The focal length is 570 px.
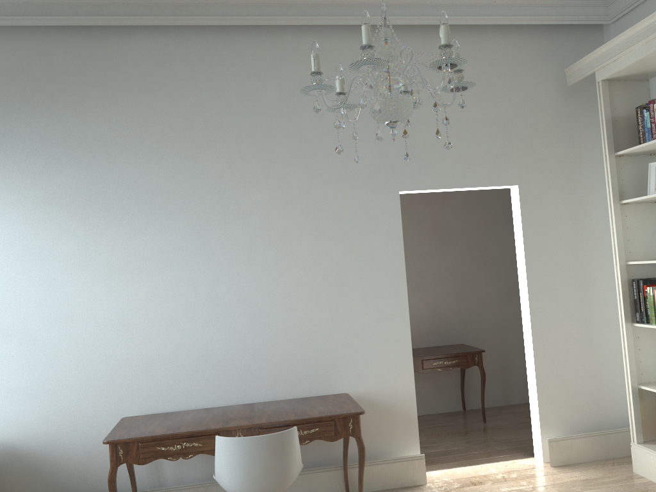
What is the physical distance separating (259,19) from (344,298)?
6.47 feet

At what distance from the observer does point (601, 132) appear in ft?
12.7

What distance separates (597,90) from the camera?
3.89 metres

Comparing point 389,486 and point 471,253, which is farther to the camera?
point 471,253

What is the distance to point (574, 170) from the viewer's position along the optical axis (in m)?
4.24

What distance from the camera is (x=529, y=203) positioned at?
4.16 metres

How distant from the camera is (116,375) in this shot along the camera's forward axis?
12.0 feet

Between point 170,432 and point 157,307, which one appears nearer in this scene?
point 170,432

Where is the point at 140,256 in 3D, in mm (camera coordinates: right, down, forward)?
(-1223, 69, 3709)

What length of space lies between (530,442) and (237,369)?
2463mm

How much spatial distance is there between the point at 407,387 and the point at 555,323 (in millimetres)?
1204

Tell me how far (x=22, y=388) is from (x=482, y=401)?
12.2 ft

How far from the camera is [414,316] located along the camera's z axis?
5650mm

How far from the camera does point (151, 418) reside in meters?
3.47

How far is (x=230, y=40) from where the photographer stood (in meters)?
3.89

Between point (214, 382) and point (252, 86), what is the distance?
201cm

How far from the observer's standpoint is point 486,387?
18.8ft

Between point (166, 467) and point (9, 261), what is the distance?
1.65 m

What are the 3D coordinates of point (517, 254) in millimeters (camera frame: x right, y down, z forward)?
(1413, 60, 4227)

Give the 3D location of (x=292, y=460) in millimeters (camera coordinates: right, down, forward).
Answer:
(-177, 1066, 2826)

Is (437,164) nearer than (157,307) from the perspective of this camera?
No

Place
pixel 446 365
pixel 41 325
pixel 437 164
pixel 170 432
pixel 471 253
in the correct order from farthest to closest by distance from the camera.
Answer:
pixel 471 253 > pixel 446 365 > pixel 437 164 > pixel 41 325 > pixel 170 432

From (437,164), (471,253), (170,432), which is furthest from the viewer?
(471,253)
